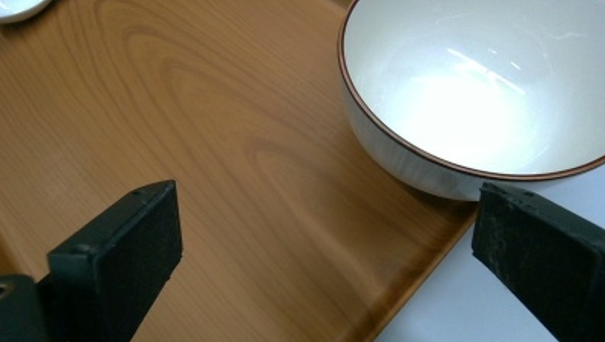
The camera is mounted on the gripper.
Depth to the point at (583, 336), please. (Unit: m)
Approximately 0.064 m
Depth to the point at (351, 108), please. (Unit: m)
Approximately 0.133 m
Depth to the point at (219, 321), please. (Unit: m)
Approximately 0.155 m
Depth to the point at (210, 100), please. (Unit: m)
Approximately 0.205 m
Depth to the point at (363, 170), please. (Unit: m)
Approximately 0.180 m
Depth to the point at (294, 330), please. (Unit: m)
Approximately 0.152 m
